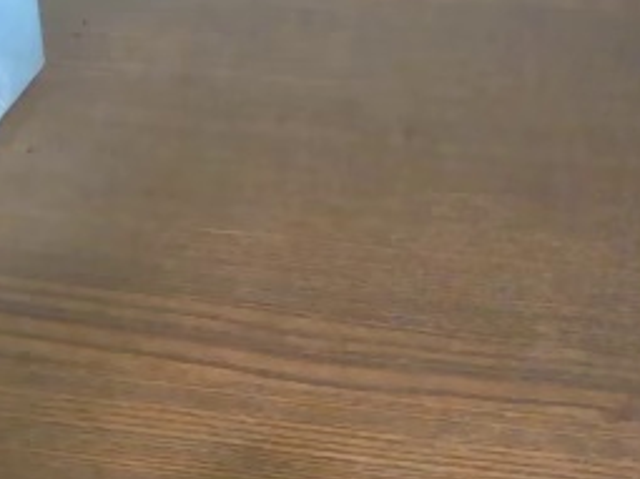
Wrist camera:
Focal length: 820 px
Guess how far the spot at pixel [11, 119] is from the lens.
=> 36.5 cm.
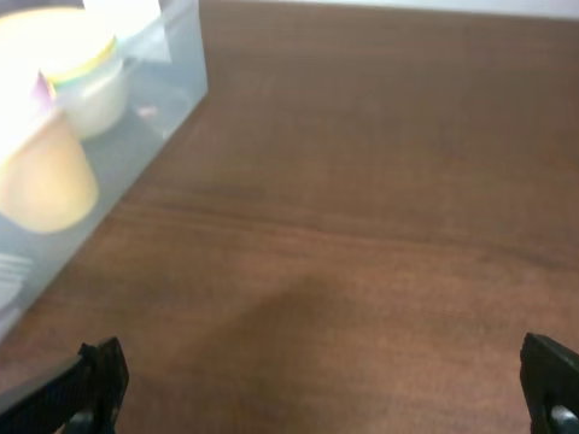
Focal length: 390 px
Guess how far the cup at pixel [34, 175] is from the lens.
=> 22.5 cm.
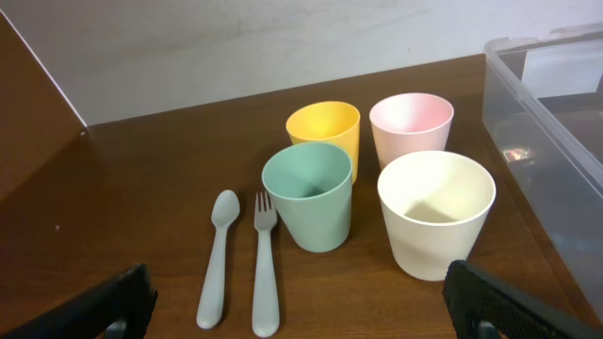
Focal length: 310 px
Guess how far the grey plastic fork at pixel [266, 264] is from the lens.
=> 28.9 cm.
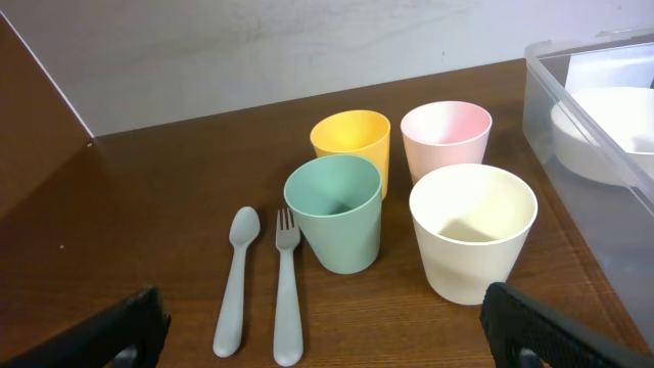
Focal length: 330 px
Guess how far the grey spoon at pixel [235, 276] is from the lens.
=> 30.8 cm.
